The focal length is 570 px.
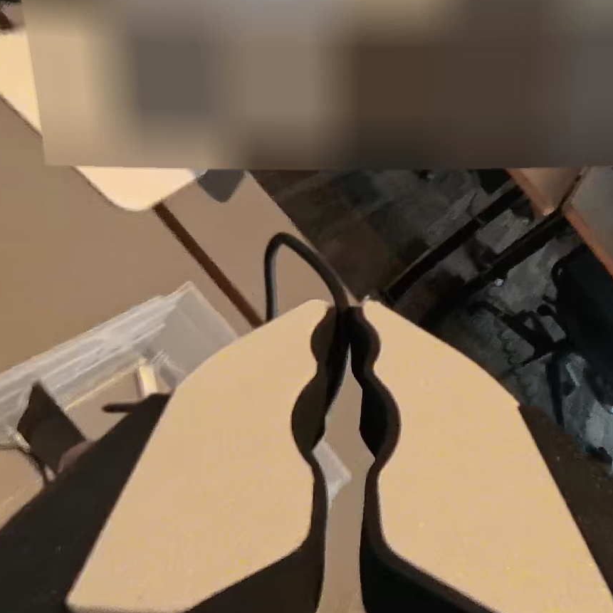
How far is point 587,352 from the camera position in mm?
2005

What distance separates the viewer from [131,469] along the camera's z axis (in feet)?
0.269

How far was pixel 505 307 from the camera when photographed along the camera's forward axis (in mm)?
2694

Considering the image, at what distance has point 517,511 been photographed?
74 mm

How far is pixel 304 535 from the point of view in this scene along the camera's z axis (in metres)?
0.071

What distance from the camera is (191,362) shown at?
0.515 metres

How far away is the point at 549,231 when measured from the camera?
1.973 m
